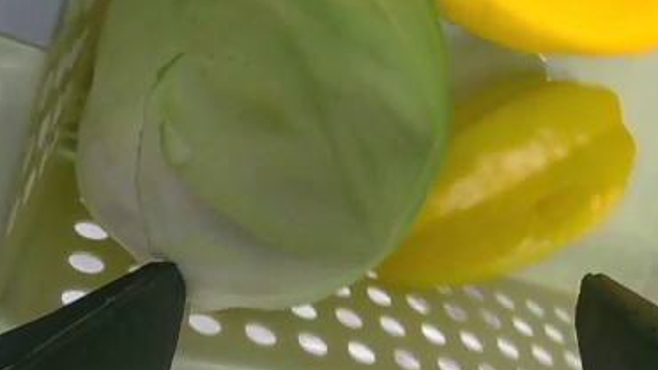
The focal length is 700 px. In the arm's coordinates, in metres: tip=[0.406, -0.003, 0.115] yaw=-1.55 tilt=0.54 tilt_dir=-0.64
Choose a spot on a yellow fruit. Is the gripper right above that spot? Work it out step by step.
Yellow fruit: at (536, 167)
Where the gripper would land: (285, 141)
Offset right in the picture ≈ 0.074 m
Offset up in the picture ≈ -0.006 m
Picture right, in the arm's axes = (cos(yaw), sin(yaw)) = (cos(-1.55), sin(-1.55)) = (0.021, -1.000)
Picture up, in the arm's axes = (-sin(yaw), cos(yaw)) = (1.000, 0.021)
Move = offset right × picture right + offset up × picture up = 0.074 × (0.021, -1.000) + (-0.006) × (1.000, 0.021) = (-0.004, -0.074) m
Target = tip + move = (0.406, -0.003) + (-0.004, -0.074) = (0.402, -0.077) m
Distance to move = √((-0.004)² + (-0.074)²) = 0.074 m
Lined up (within 0.02 m)? 0.074 ≥ 0.02, so no
